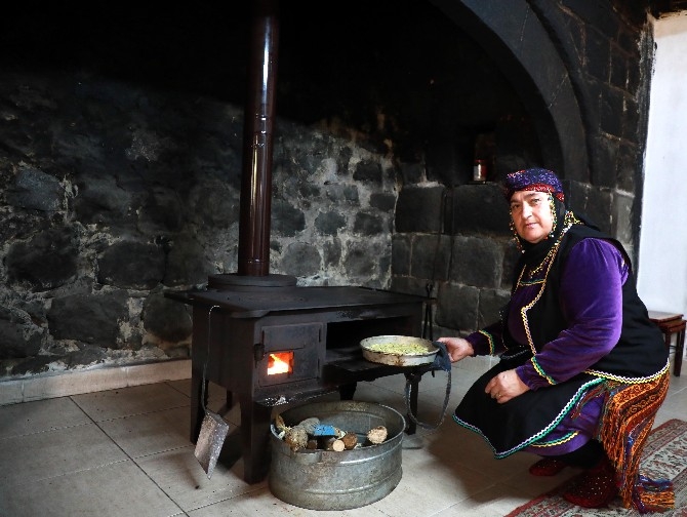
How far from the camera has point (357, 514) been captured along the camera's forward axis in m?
1.78

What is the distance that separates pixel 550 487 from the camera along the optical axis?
200 centimetres

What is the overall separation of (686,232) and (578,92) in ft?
4.43

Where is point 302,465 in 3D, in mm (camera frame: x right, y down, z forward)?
(-132, 674, 1770)

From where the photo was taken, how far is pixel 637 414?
180 centimetres

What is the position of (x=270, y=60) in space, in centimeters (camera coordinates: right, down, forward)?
(-35, -94, 257)

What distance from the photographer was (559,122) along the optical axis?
10.5ft

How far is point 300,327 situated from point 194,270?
1.50m

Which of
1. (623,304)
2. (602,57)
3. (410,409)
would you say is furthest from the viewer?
(602,57)

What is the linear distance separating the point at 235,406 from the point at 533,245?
5.50 feet

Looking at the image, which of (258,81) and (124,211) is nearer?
(258,81)

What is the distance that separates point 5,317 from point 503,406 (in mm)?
2408

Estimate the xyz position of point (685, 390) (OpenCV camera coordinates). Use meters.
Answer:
(2.08, 0.80, 3.31)

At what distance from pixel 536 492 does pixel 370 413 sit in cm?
66

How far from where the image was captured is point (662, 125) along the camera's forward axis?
12.8 ft

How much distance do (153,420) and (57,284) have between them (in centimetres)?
93

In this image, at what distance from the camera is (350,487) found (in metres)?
1.79

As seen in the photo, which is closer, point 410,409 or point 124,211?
point 410,409

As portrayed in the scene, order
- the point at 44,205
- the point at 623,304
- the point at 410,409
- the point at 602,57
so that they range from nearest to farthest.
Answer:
the point at 623,304 < the point at 410,409 < the point at 44,205 < the point at 602,57

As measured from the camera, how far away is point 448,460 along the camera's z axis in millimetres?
2236

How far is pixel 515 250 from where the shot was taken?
137 inches

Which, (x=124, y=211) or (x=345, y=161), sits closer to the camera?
(x=124, y=211)

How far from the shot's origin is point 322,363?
210 cm
